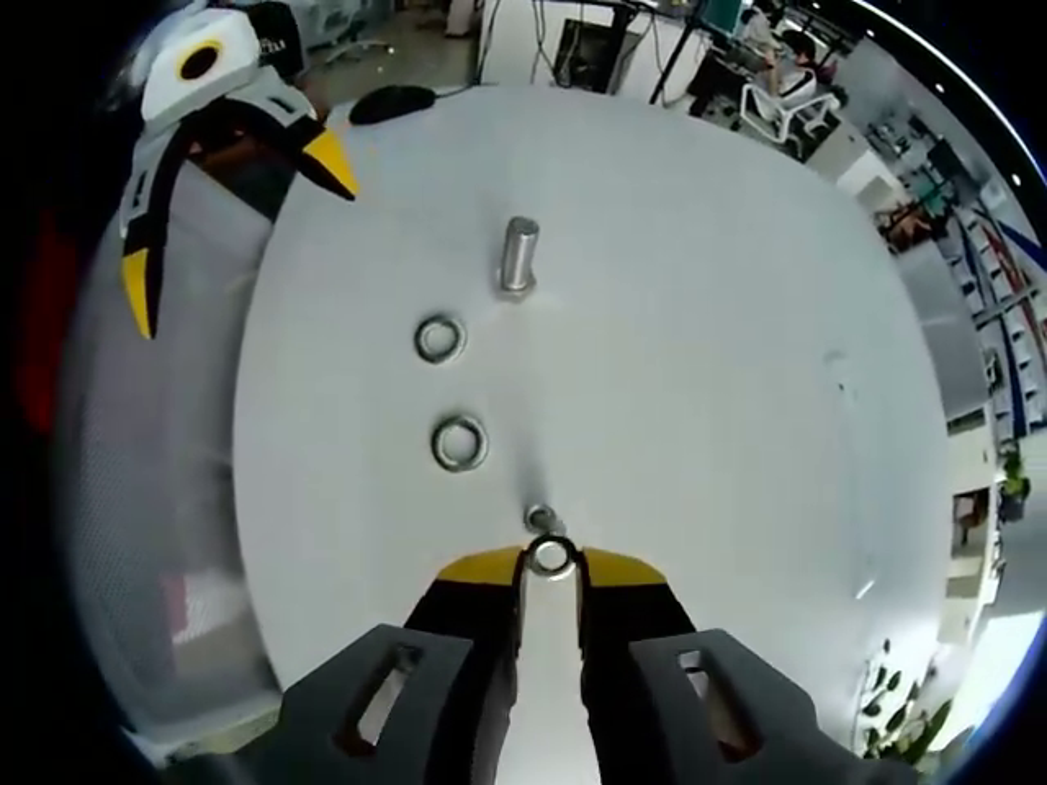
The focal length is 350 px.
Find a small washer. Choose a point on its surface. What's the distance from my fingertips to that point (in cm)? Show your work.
Where the fingertips would meet: pixel (547, 557), depth ~ 12.5 cm
Small washer: pixel (455, 426), depth ~ 21.1 cm
Forward = object depth - fingertip depth = 21.1 - 12.5 = 8.6 cm
Right of the fingertips ~ -5.5 cm
Down from the fingertips ~ -4.5 cm
Total distance = sqrt(forward**2 + right**2 + down**2) = sqrt(8.6**2 + (-5.5)**2 + (-4.5)**2) = 11.2 cm
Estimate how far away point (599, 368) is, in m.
0.24
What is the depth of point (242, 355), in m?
0.20
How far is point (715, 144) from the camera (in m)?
0.37
